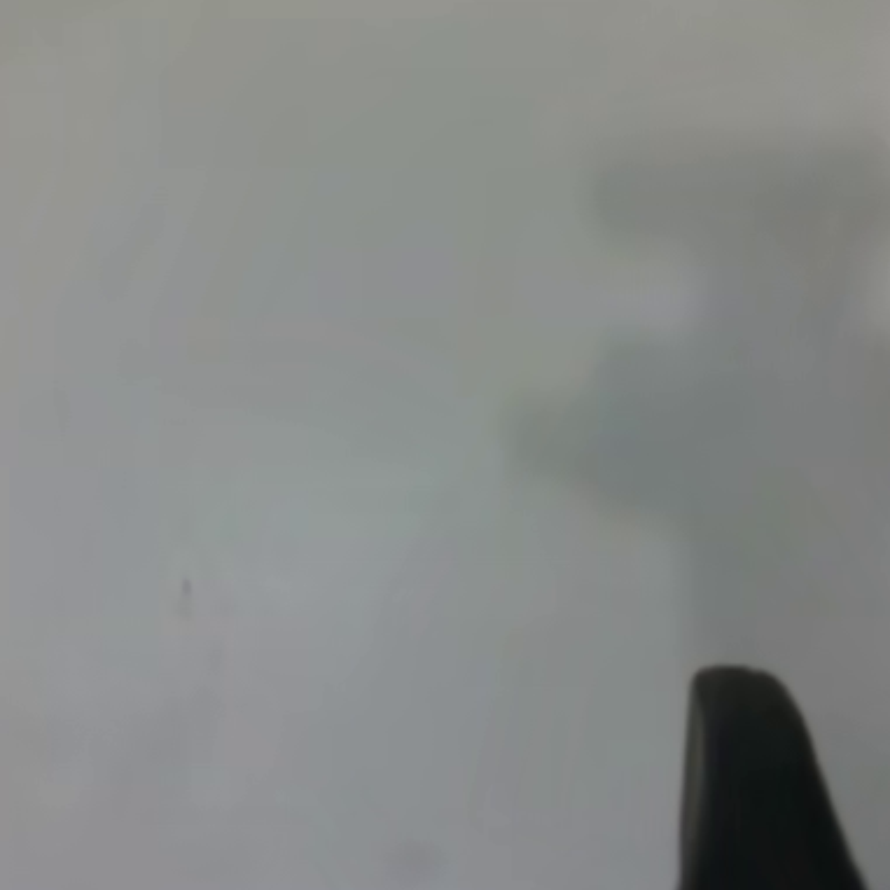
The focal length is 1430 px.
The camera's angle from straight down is 18 deg.
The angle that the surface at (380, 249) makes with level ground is 0 deg.
